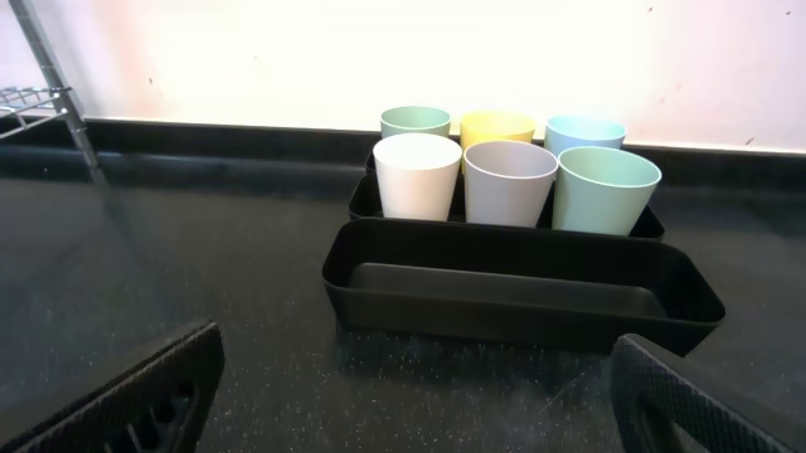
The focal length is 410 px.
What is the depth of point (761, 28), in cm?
38.2
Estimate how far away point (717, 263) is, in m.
0.355
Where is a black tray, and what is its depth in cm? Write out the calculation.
Pixel: (516, 315)
Edges: (324, 266), (721, 305)
Span in the image = √((721 − 324)² + (305 − 266)²) = 399 px
True span ≈ 25.9 cm
Distance from the camera = focal length × true span / span in the image = 410 × 25.9 / 399 = 26.6 cm
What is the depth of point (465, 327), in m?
0.275
